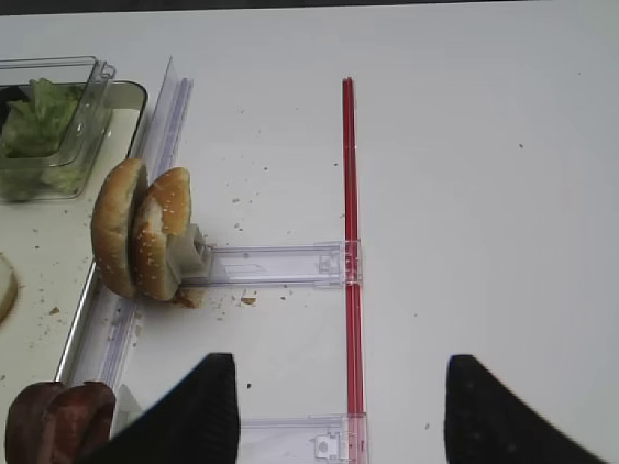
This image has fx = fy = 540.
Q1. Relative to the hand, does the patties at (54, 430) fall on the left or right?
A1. left

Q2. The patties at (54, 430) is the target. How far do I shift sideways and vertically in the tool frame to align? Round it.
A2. left: 0.14 m, down: 0.11 m

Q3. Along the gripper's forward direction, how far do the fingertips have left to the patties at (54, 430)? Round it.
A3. around 0.12 m

